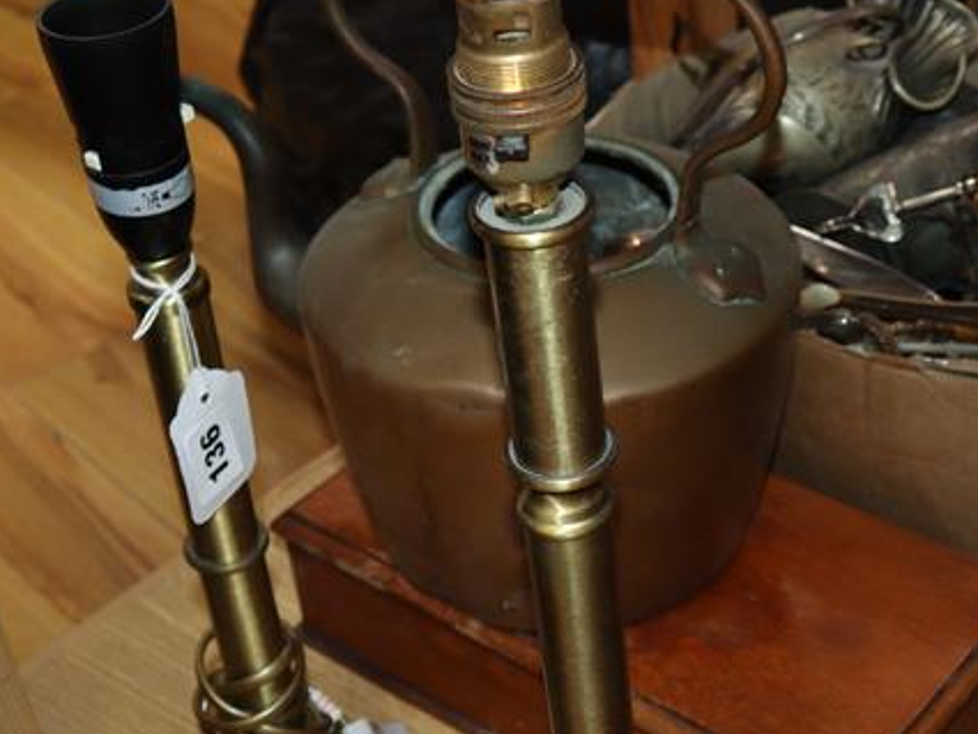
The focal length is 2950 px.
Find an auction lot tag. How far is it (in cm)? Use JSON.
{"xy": [212, 438], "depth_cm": 102.7}
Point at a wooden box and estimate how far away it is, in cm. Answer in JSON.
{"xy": [732, 682], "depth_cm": 114.7}
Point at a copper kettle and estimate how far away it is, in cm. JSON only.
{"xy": [650, 293], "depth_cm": 109.2}
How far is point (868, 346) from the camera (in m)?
1.204
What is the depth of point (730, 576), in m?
1.193
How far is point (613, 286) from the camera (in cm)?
109.3
